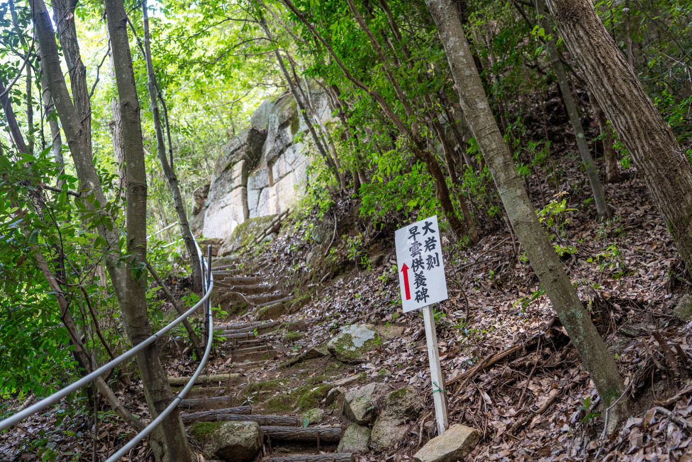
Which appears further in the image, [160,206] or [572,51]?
[160,206]

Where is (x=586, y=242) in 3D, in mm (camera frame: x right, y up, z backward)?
(3271, -161, -5699)

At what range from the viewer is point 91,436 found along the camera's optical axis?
3.73m

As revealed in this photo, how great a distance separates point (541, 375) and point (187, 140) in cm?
1678

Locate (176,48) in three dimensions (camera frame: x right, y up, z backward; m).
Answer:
(-3.42, 3.68, -8.45)

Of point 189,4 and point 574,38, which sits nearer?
point 574,38

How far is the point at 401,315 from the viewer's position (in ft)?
19.2

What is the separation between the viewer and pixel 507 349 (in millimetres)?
3791

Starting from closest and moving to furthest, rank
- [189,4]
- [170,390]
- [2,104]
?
[170,390] < [2,104] < [189,4]

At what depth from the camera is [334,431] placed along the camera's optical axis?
12.4 feet

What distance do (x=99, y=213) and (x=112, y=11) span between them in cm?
158

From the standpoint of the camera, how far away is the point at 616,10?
15.8ft

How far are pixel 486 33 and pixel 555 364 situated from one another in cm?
608

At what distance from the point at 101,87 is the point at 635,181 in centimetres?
1588

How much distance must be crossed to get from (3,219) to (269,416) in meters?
2.72

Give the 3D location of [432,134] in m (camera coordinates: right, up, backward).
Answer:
(1.31, 1.47, -6.37)

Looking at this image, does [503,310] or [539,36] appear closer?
[503,310]

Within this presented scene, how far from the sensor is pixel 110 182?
10.7 feet

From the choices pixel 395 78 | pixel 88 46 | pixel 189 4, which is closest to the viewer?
pixel 395 78

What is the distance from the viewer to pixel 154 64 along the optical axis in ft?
27.1

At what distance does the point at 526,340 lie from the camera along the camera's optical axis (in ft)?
12.3

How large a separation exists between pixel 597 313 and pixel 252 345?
4.87m

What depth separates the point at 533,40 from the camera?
670 centimetres
